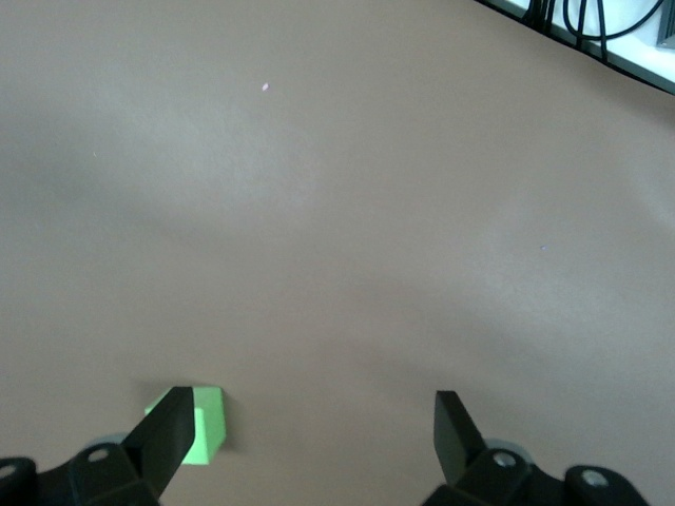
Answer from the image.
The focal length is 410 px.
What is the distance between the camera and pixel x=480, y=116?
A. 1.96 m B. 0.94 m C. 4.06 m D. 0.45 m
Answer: D
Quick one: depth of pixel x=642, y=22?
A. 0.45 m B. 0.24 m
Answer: A
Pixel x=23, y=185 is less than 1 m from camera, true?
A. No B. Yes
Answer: B
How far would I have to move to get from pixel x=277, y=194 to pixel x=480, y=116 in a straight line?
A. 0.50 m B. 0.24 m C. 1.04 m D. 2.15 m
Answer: B
